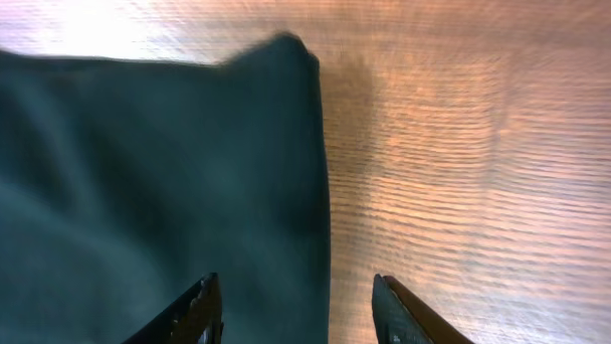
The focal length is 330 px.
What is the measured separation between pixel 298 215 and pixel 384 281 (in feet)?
0.22

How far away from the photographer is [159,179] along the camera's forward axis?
15.8cm

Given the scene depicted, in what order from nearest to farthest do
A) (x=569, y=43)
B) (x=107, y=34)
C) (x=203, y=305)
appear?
(x=203, y=305) → (x=569, y=43) → (x=107, y=34)

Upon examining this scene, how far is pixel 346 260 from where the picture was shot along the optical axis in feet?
0.49

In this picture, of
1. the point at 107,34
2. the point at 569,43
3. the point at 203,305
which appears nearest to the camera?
the point at 203,305

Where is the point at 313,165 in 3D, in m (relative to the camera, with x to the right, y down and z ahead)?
(0.003, -0.003, 0.143)

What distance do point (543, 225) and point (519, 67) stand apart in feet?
0.21

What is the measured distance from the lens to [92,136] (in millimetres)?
160

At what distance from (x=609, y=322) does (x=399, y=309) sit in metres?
0.13

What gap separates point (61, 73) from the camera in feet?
0.53

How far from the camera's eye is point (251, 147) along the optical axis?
0.15 meters

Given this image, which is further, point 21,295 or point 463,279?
point 21,295

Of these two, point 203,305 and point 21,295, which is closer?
point 203,305

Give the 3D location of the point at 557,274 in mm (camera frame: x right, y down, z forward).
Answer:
(106, 43, 136)

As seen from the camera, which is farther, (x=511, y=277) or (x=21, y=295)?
(x=21, y=295)

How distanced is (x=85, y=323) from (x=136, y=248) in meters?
0.05

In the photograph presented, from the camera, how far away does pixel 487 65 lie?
0.431 ft

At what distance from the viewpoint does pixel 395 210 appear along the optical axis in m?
0.14

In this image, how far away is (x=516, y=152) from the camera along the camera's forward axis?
13.3 centimetres

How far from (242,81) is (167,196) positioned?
0.07 metres

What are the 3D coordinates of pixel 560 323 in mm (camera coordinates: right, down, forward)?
(108, 64, 138)

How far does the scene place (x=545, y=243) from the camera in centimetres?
13.5

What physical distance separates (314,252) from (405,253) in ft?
0.13
